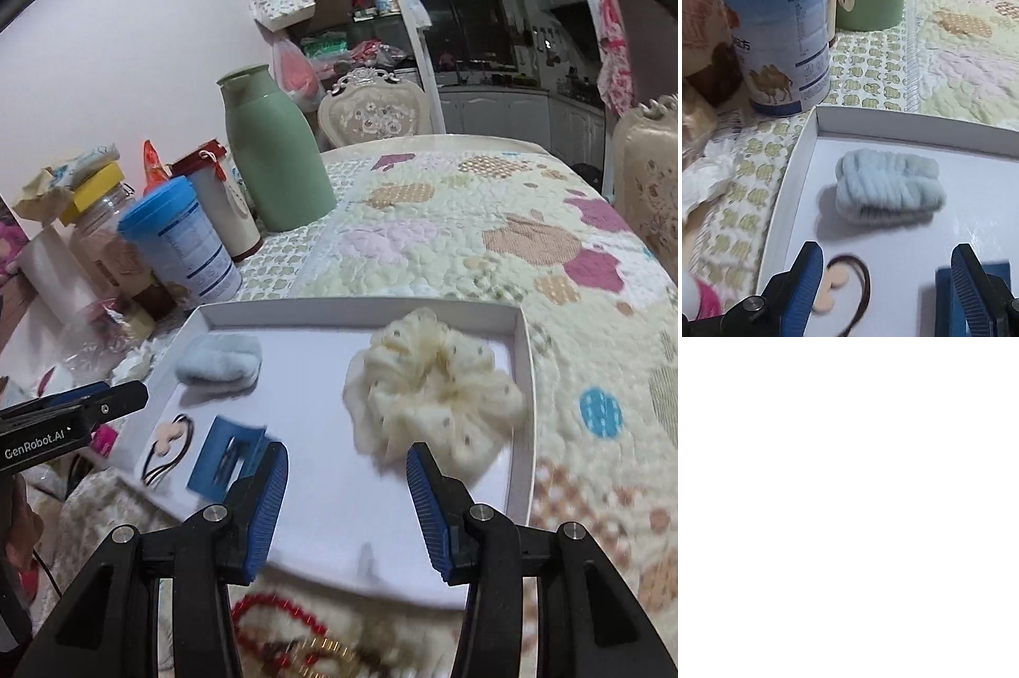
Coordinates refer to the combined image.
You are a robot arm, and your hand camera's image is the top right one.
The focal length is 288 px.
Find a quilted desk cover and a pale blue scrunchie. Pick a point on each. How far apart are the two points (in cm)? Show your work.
Quilted desk cover: pixel (1006, 64), depth ≈ 38.3 cm
Pale blue scrunchie: pixel (890, 187), depth ≈ 20.4 cm
Gap in the image plane ≈ 25.8 cm
Depth gap = 38.3 − 20.4 = 17.9 cm
Distance = √(gap in the image plane² + depth gap²) = √(25.8² + 17.9²) = 31.4 cm
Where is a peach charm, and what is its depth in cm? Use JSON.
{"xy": [825, 299], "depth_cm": 18.8}
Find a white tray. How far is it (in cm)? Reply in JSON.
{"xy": [983, 136], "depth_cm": 26.5}
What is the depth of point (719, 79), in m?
0.273
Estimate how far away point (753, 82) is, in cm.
25.0
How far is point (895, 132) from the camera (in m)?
0.271
